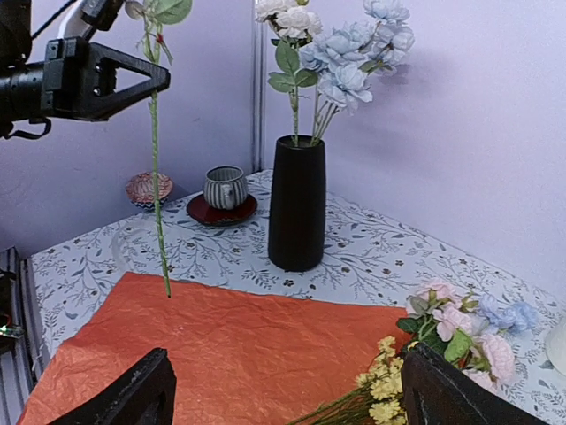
> Measure the sideways offset of the orange sheet at x=258, y=359 from the jaws.
3.3 cm to the left, approximately.
> The black vase at x=297, y=212: left or right of the hand?
From what I can see, right.
> Forward distance along the tool axis, fingertips to the black vase at x=297, y=212?
Something like 34.4 cm.
